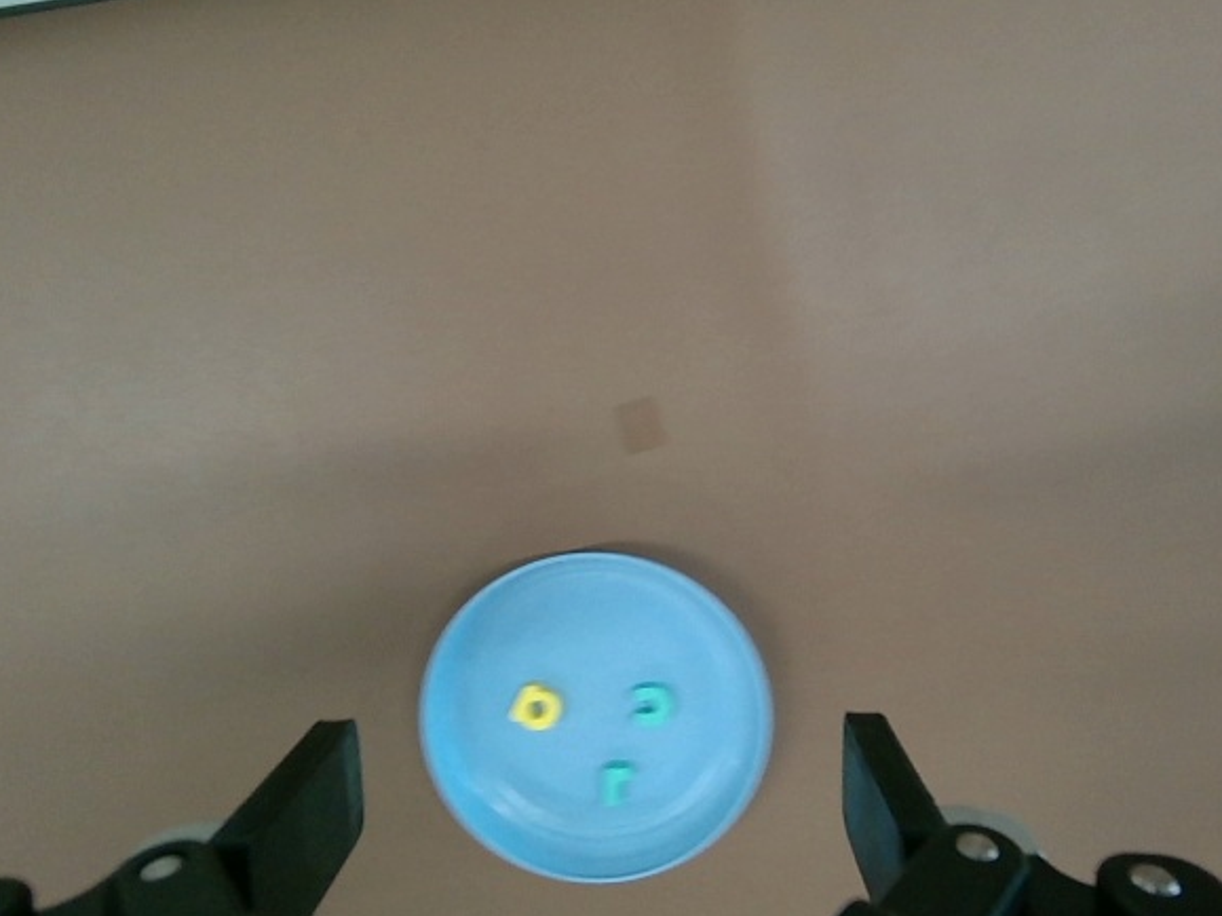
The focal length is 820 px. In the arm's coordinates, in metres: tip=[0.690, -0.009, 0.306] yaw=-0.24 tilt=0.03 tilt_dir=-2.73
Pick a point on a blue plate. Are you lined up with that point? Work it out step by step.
Blue plate: pixel (705, 640)
Where the gripper would land: (652, 478)
Error right in the image ≈ 0.029 m
Error up in the image ≈ -0.095 m
Image right, in the arm's axes = (cos(yaw), sin(yaw)) = (cos(-0.24), sin(-0.24)) = (0.971, -0.238)
Image up, in the arm's axes = (-sin(yaw), cos(yaw)) = (0.238, 0.971)
Move = error right · image right + error up · image up = 0.029 · (0.971, -0.238) + (-0.095) · (0.238, 0.971) = (0.006, -0.099) m
Goal = tip + move = (0.690, -0.009) + (0.006, -0.099) = (0.696, -0.108) m
Length of the move = √(0.006² + (-0.099)²) = 0.099 m
Lined up (within 0.02 m)? 0.099 ≥ 0.02, so no
